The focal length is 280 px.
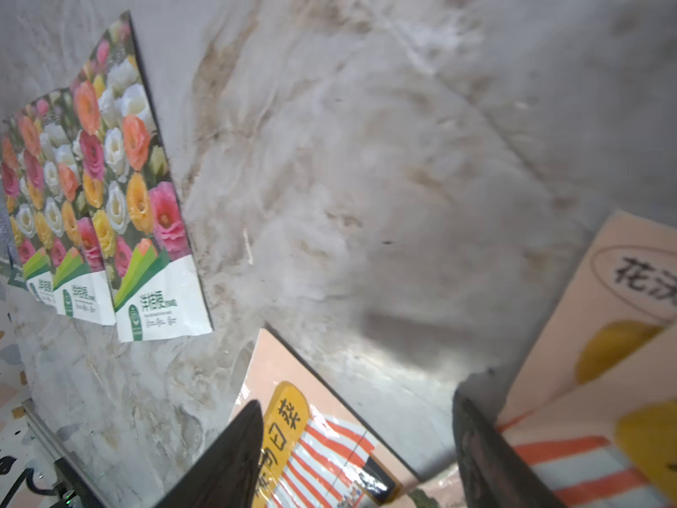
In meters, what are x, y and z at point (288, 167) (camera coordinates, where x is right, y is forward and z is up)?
(-0.020, 0.118, 0.033)

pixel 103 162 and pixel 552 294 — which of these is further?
pixel 103 162

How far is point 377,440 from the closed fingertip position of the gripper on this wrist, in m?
0.031

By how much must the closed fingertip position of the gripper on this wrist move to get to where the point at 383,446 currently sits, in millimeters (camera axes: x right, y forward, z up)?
(11, 19, -23)

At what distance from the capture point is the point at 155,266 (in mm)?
189

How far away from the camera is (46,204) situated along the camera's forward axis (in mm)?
281

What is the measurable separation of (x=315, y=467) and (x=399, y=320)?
0.091 metres

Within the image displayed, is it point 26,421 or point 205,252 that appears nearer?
point 205,252

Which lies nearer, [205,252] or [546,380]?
[546,380]

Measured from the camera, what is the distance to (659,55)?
0.055 metres

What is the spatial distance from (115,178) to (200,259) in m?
0.094

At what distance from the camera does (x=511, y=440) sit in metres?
0.083

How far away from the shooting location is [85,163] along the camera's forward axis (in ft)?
0.729

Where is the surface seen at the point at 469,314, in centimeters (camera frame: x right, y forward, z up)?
(4.1, 8.6, -1.8)

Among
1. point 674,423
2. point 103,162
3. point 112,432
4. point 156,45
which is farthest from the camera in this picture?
point 112,432

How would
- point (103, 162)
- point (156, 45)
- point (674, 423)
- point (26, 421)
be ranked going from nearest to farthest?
point (674, 423), point (156, 45), point (103, 162), point (26, 421)

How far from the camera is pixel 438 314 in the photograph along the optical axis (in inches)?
3.62

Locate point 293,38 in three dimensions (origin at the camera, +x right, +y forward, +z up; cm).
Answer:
(-1.6, 10.6, 7.4)

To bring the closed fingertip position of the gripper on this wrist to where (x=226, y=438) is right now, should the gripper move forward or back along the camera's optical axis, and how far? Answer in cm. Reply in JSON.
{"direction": "back", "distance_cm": 1.7}

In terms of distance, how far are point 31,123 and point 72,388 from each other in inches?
11.12

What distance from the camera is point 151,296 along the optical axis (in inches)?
7.88

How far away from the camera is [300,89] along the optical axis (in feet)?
0.355

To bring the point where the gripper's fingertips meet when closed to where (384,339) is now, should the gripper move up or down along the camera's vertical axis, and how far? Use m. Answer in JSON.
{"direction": "up", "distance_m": 0.020}

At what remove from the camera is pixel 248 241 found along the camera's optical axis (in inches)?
5.49

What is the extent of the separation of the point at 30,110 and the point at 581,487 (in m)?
0.408

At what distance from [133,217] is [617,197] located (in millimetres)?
242

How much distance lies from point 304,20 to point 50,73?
0.840ft
